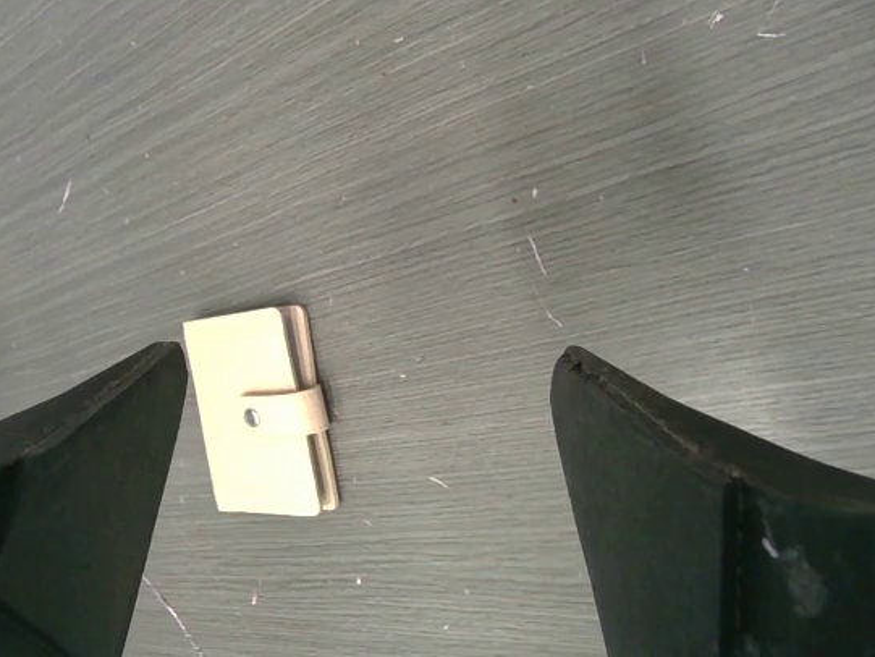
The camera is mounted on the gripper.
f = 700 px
**Is the beige card holder @ <249, 350> on the gripper's right or left side?**
left

**Estimate depth: the beige card holder @ <249, 350>.**
35.1 cm

